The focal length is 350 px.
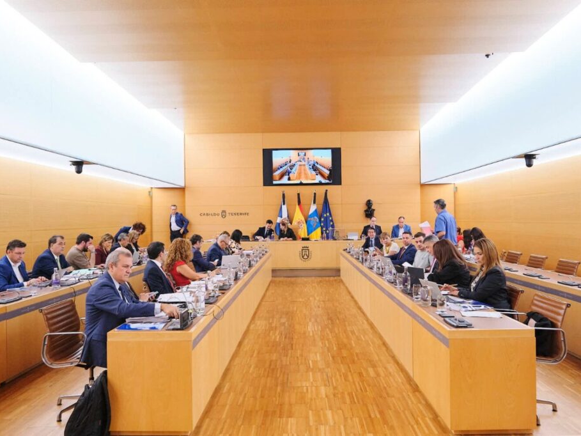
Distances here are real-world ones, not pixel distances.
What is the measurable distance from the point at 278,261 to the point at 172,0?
690 centimetres

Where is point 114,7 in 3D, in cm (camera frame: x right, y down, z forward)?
(-215, -257, 431)

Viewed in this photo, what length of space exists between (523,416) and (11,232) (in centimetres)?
740

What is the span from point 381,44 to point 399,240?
579 cm

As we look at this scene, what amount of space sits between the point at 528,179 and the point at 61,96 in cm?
893

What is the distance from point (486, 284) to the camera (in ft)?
10.7

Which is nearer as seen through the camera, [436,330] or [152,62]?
[436,330]

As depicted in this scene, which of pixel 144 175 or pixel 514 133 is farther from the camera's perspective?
pixel 144 175

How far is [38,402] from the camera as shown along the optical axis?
3.18 meters

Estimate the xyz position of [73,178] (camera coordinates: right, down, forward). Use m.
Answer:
(-4.74, -0.86, 7.71)

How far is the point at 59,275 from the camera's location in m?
4.64

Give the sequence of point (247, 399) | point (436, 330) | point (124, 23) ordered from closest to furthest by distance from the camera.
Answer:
point (436, 330)
point (247, 399)
point (124, 23)

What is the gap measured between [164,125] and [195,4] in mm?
6381

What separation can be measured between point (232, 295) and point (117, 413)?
1689 millimetres

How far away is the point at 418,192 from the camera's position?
37.1ft

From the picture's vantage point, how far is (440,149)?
966cm

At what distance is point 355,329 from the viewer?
5.06m

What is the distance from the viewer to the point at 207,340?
2893 millimetres

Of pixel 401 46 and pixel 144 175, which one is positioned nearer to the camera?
pixel 401 46

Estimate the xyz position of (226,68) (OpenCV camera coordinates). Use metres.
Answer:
(-1.14, -2.68, 6.24)

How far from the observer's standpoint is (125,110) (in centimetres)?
791

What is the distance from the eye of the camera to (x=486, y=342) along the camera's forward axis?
243cm

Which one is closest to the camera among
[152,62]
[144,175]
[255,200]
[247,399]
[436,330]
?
[436,330]
